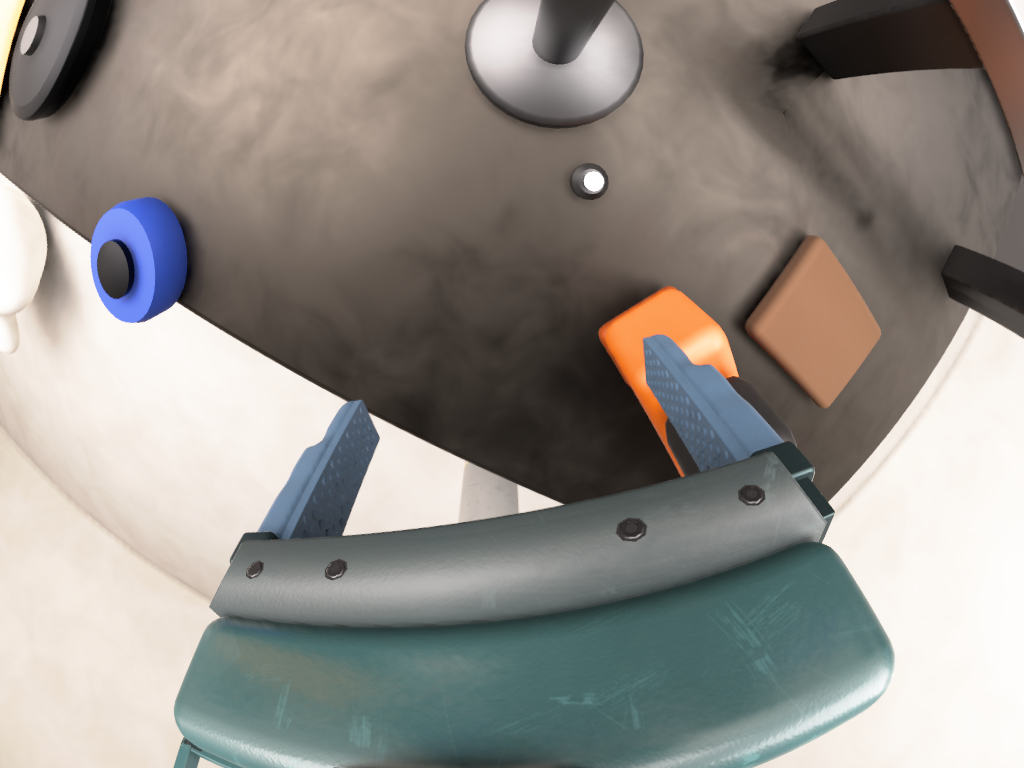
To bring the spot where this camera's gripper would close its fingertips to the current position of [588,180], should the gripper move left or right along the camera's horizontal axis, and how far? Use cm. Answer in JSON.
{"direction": "right", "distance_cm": 4.9}

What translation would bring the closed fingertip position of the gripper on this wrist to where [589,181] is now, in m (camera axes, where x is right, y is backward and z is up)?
(0.049, -0.061, 0.123)

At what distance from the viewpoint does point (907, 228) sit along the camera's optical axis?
0.228 m

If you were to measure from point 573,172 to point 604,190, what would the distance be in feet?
0.073

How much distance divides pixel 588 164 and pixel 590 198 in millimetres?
22

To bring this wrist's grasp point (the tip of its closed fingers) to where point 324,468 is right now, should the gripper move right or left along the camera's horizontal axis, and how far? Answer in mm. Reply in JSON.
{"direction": "left", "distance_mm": 55}

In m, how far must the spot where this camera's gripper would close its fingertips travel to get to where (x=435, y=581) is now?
0.101

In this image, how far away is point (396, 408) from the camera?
12.03 inches

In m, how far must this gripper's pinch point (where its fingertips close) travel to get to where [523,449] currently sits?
0.182

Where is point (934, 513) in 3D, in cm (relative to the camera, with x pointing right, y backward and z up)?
(210.5, -111.7, -64.5)

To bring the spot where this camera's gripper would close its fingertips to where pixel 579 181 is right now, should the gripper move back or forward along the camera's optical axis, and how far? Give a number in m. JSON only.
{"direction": "forward", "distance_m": 0.067}

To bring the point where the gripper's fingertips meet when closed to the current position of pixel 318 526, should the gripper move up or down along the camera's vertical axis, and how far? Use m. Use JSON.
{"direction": "down", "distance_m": 0.039}

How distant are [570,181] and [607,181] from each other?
0.023 m

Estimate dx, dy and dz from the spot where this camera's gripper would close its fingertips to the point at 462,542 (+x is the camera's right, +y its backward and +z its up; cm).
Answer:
(-0.5, 9.1, -2.3)

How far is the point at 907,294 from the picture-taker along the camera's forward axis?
0.259 metres

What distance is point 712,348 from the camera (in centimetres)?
18.7

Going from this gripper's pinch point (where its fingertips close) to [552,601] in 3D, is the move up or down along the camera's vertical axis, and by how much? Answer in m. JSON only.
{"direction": "down", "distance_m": 0.027}

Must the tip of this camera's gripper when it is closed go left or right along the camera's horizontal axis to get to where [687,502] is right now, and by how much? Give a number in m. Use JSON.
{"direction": "right", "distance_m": 0.031}

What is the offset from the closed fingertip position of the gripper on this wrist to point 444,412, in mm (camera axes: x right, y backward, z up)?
(-49, -155, -19)

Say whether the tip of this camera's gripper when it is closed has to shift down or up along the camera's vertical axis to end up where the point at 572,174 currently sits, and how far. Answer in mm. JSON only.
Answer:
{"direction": "up", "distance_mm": 131}
